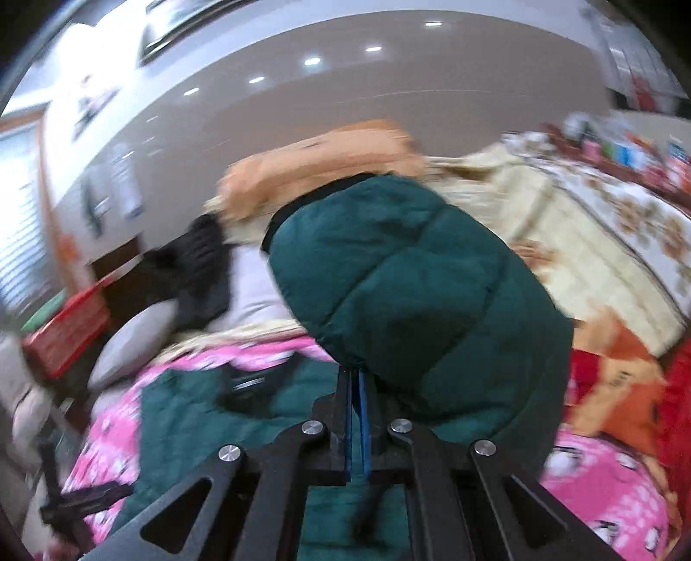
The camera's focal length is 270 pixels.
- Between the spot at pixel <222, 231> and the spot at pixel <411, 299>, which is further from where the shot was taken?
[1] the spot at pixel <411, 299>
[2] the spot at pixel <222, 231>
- 2
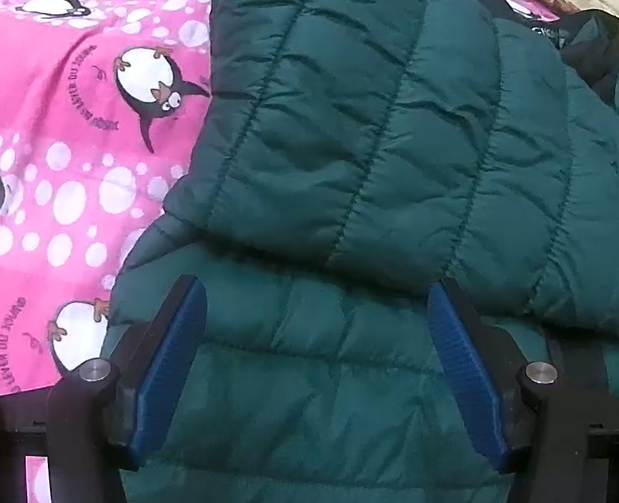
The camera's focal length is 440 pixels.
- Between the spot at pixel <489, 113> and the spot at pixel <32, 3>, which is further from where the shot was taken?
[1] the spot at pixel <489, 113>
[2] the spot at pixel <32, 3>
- 2
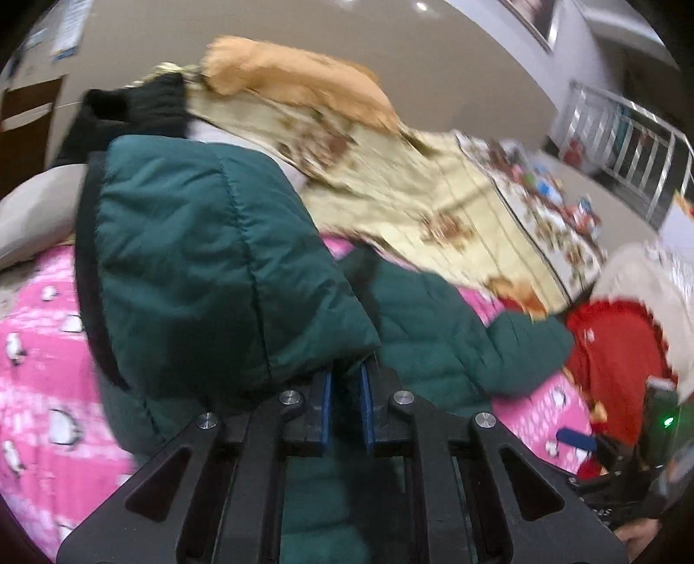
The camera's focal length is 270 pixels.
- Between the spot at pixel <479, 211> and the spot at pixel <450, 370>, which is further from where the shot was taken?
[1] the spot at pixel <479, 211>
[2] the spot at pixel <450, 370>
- 1
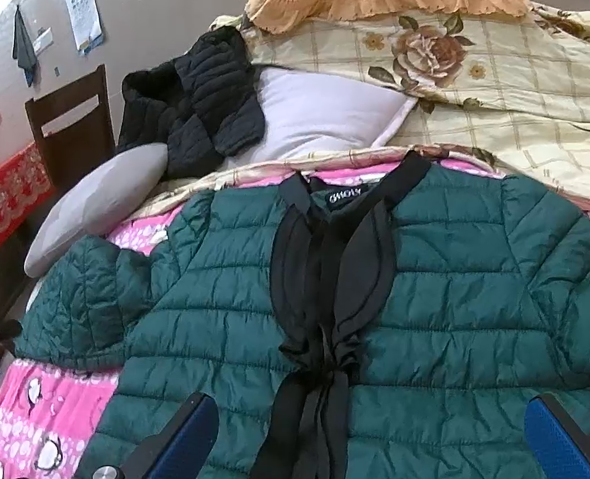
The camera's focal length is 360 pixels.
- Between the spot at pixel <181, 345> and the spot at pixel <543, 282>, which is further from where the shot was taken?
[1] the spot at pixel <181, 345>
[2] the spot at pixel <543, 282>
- 1
